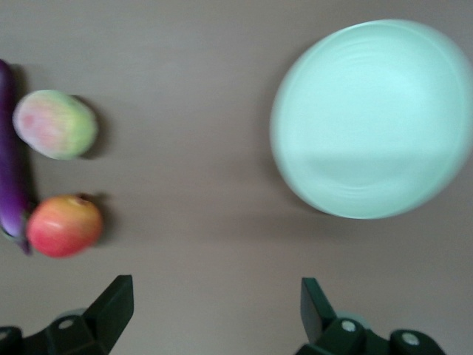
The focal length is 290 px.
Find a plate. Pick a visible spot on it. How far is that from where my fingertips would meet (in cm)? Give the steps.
Where the fingertips would meet: pixel (219, 282), depth ≈ 16.4 cm
Plate: pixel (373, 119), depth ≈ 34.4 cm
Forward = object depth - fingertip depth = 34.4 - 16.4 = 18.0 cm
Right of the fingertips ≈ 17.4 cm
Down from the fingertips ≈ -13.1 cm
Distance = √(forward² + right² + down²) = √(18.0² + 17.4² + (-13.1)²) = 28.3 cm
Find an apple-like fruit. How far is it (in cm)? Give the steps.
Pixel: (66, 225)
Opposite edges: (50, 197), (77, 252)
Size in the image = √((77 - 50)² + (252 - 197)²) = 61 px
Physical size ≈ 7.0 cm
Distance from the camera = focal length · physical size / size in the image = 290 · 7.0 / 61 = 33.3 cm
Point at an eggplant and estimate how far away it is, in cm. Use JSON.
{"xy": [11, 155], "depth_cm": 34.9}
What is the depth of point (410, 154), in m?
0.349
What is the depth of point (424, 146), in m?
0.345
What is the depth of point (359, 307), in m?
0.395
